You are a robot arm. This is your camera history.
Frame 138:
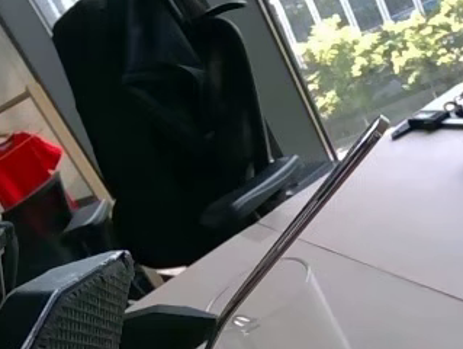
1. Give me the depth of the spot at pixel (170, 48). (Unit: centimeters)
92.6
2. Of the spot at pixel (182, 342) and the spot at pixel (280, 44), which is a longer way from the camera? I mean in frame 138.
spot at pixel (280, 44)
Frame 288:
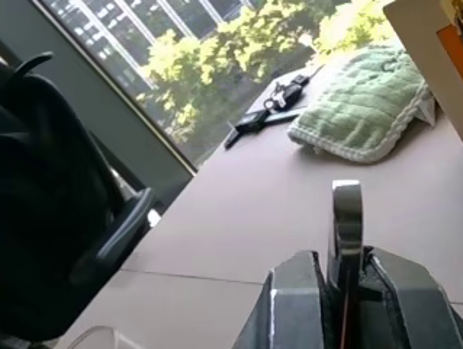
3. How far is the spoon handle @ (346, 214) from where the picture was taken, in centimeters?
7.8
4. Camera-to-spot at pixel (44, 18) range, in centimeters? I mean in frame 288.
103.9
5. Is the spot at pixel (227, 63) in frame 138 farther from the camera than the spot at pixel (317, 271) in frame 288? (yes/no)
Yes.
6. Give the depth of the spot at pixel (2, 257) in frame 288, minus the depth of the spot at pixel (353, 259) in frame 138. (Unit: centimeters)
37.2
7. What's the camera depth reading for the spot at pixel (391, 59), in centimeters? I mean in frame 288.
56.4
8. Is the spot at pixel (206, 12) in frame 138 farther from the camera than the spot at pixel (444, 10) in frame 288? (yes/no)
Yes.
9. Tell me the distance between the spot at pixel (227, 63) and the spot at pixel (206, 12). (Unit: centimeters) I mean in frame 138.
8.7
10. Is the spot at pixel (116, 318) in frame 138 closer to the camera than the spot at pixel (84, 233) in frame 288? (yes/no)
Yes.
